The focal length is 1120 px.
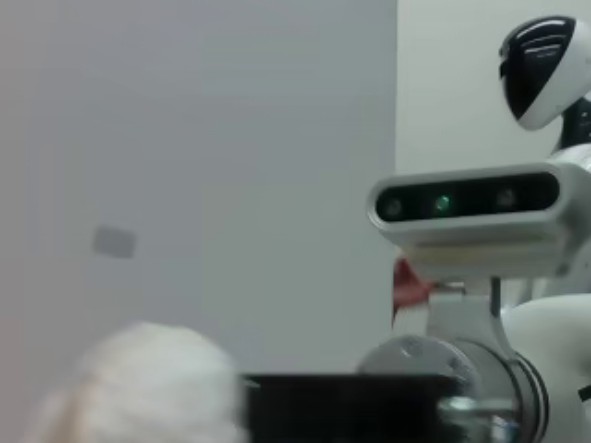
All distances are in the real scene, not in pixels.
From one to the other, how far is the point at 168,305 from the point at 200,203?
77mm

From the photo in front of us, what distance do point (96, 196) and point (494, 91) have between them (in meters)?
1.923

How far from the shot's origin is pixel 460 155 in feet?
8.578

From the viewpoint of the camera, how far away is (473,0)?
8.536ft

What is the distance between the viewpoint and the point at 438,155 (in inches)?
103.03

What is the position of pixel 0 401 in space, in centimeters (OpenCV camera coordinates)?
(-21.2, 13.0, 81.4)

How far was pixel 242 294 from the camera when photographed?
0.805 meters

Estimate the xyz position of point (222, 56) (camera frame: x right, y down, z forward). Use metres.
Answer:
(-0.052, -0.118, 0.804)

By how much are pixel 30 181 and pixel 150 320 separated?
0.132 metres

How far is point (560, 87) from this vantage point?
203.2 cm

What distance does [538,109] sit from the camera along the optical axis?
2.050 metres

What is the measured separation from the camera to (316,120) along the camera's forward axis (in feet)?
2.631

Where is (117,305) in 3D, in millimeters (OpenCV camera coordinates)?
(-128, 61, 809)

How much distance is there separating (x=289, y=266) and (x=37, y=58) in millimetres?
233

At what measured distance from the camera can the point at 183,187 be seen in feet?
2.645

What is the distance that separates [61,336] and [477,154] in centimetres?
191.0

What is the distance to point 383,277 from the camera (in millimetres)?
802

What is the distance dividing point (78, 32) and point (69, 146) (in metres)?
0.082
